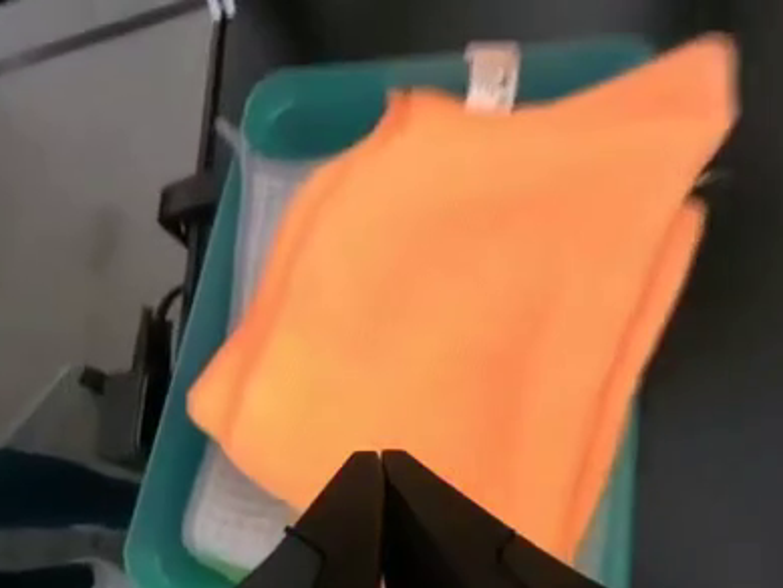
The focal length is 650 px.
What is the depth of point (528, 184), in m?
0.249
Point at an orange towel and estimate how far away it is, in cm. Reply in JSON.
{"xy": [451, 329], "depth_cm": 24.8}
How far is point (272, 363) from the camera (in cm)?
26.0
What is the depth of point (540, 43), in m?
0.361
